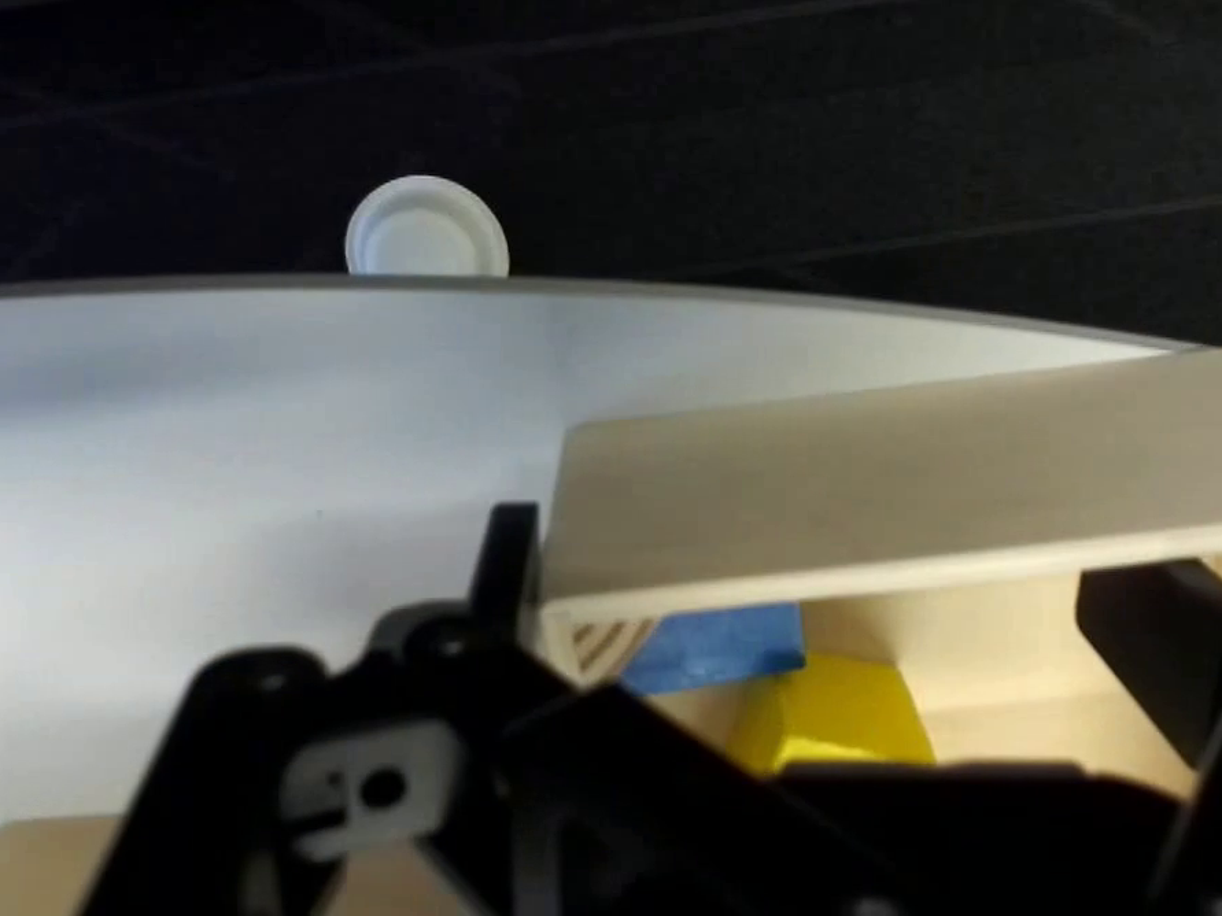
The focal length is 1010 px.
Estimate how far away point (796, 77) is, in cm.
90.3
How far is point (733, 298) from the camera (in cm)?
19.8
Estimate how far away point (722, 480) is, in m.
0.175
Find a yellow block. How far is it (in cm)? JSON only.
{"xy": [826, 712], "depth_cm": 21.2}
